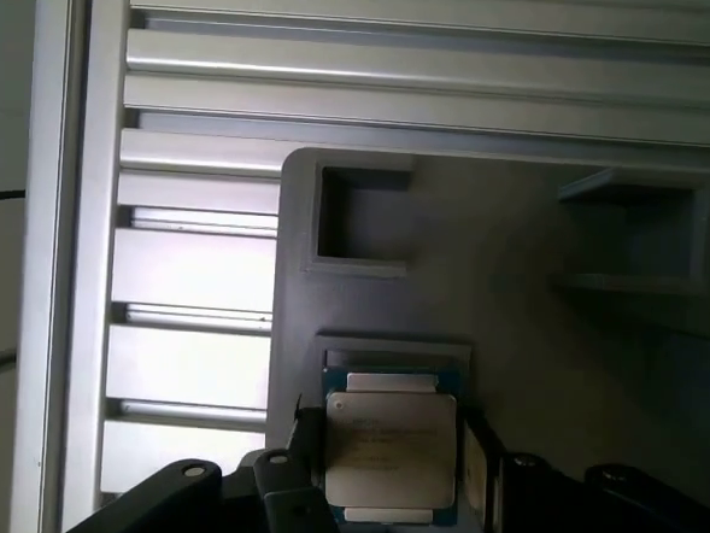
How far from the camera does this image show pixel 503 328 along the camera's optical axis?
184 mm

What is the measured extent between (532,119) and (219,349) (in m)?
0.156

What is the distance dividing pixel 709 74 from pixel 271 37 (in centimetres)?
17.5

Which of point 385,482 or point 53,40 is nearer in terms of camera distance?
point 385,482

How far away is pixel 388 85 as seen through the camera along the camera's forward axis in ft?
0.629

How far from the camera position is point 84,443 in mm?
192

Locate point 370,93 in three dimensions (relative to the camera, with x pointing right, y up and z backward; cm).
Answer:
(0.6, 6.9, -19.2)

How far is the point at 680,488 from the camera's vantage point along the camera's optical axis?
0.605 feet

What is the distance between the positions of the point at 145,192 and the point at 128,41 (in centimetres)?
6.1

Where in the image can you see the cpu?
[391, 461]

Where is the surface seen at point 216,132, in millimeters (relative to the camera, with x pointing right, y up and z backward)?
(-56, 54, -193)

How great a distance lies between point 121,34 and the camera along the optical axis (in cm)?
19.2

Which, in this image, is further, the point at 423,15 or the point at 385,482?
the point at 423,15

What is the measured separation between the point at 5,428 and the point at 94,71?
1.154m

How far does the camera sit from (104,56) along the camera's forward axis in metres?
0.192

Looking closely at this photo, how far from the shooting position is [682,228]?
15.1 centimetres

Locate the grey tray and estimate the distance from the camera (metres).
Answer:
(509, 262), 0.184 metres

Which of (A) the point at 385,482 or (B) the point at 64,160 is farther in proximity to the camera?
(B) the point at 64,160

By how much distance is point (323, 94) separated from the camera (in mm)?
192
